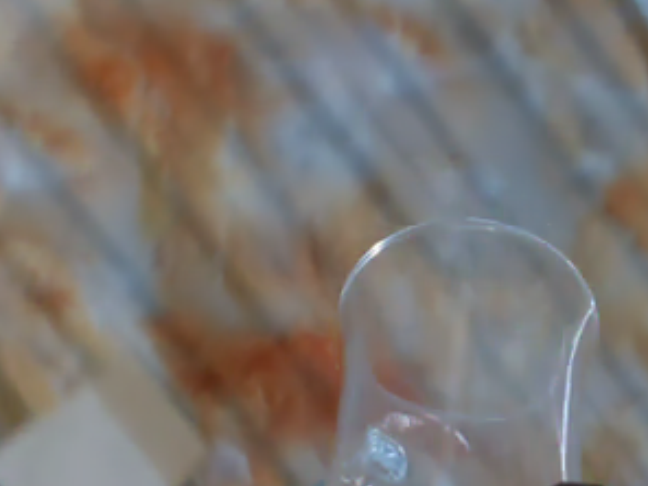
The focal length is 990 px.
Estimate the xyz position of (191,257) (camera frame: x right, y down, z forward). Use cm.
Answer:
(-6.4, 0.7, 49.3)

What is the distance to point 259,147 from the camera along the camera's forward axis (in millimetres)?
484

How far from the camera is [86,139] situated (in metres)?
0.49

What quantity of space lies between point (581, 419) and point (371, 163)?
0.16 metres

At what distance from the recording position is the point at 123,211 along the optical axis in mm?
495

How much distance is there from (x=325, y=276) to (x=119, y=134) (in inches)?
4.70

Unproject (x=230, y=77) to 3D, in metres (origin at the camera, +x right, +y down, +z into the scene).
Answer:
(-0.044, -0.079, 0.483)

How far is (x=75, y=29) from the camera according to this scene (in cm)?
49.0

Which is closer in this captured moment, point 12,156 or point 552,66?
point 552,66

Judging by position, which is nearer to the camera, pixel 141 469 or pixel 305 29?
pixel 141 469

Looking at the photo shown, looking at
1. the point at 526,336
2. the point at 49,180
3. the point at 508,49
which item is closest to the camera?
the point at 526,336

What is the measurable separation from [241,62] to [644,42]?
192mm

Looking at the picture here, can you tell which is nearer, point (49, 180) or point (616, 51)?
point (616, 51)

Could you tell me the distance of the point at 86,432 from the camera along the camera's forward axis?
442 millimetres

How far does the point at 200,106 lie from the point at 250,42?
3.9 cm

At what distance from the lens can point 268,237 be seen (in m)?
0.49

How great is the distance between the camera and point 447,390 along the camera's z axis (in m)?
0.44

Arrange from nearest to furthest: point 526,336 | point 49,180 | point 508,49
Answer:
point 526,336
point 508,49
point 49,180

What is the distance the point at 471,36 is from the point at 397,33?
0.117 feet

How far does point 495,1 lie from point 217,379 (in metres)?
0.23

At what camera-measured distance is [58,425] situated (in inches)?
17.45

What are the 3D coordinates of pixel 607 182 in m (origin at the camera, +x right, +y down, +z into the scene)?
(0.136, -0.029, 0.465)

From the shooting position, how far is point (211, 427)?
499 mm
